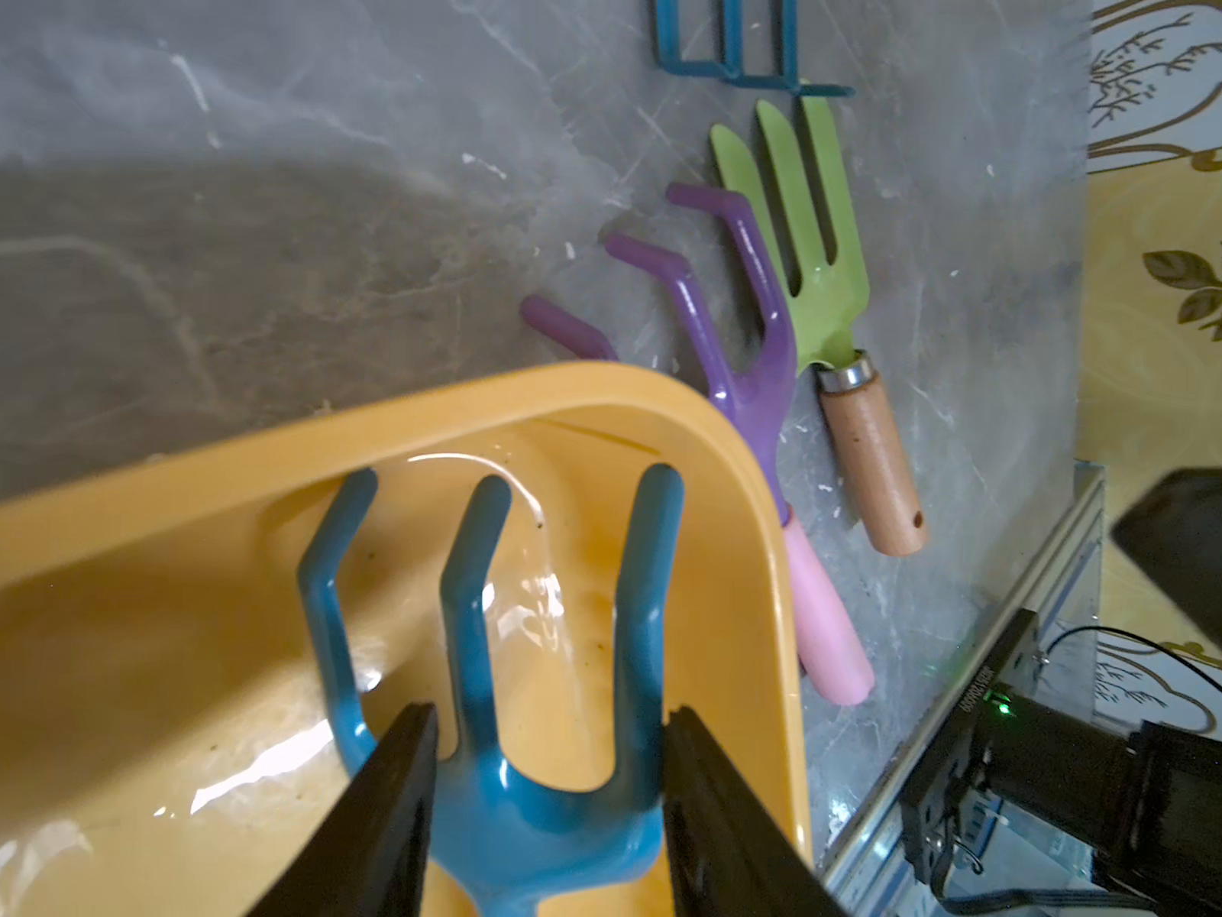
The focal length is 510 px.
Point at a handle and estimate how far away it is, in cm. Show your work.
Pixel: (853, 393)
Edge pixels: (843, 368), (904, 556)
Apparent size = sqrt((904 - 843)^2 + (556 - 368)^2) = 198 px
Real size ≈ 8.8 cm
Depth = focal length * real size / apparent size = 510 * 8.8 / 198 = 22.7 cm
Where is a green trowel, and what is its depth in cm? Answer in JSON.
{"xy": [833, 294], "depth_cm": 20.9}
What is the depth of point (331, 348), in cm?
11.5
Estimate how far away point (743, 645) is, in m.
0.11
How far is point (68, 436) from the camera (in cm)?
9.3
